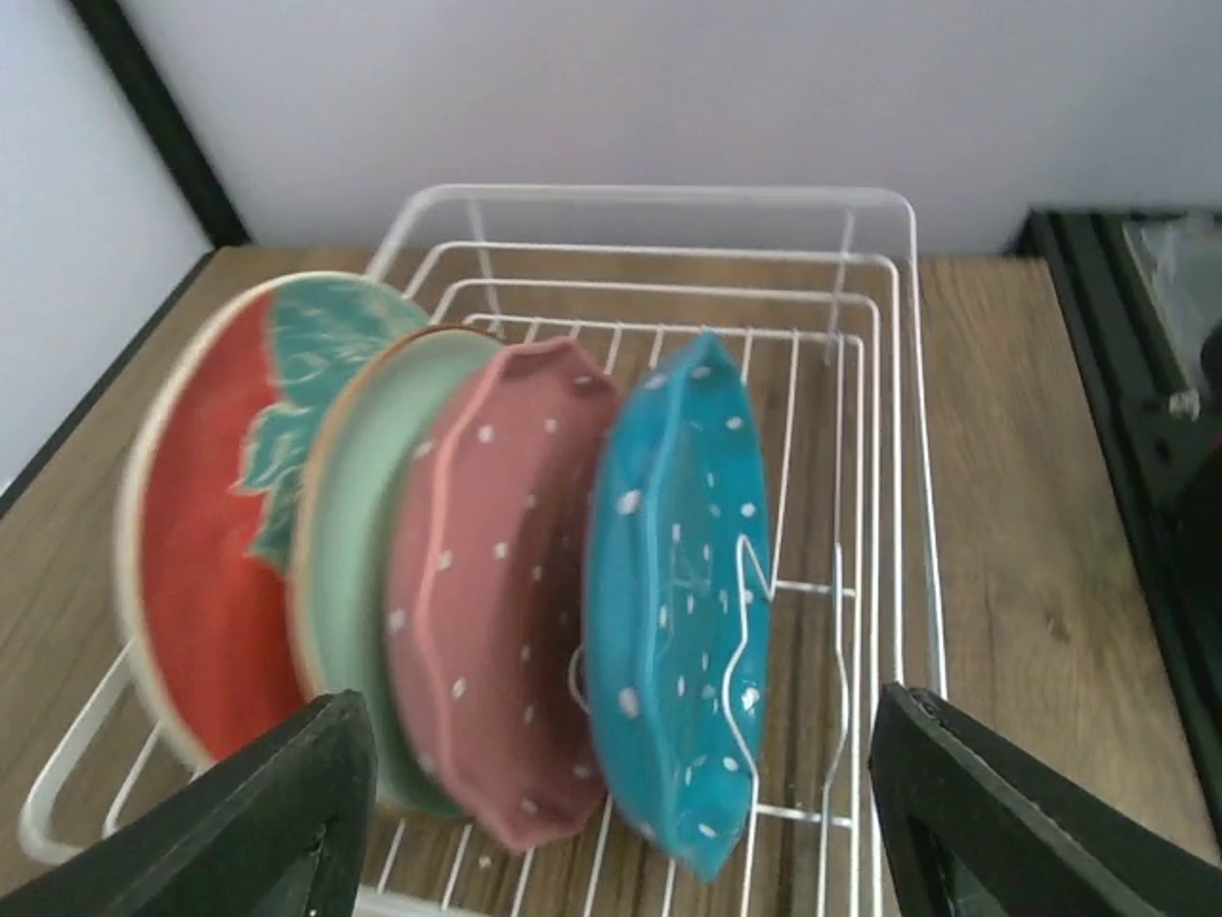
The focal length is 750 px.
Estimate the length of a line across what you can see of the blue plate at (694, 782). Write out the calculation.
True size: about 15.9 cm
Edges: (676, 352), (676, 858)
Size in the image = 858 - 352 = 506 px
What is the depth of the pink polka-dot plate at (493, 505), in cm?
25.2
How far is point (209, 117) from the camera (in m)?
0.65
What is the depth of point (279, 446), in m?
0.29
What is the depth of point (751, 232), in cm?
64.2
